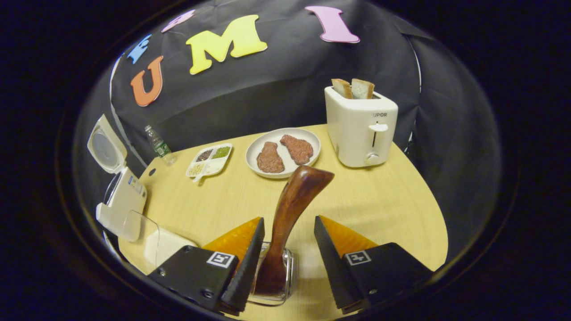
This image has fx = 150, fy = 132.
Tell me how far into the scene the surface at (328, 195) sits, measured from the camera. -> 262 millimeters
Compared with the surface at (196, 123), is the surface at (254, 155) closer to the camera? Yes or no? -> yes
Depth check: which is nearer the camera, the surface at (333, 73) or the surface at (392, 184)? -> the surface at (392, 184)
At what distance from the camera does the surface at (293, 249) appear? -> 191 millimeters
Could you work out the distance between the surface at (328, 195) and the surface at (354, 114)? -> 175 millimeters
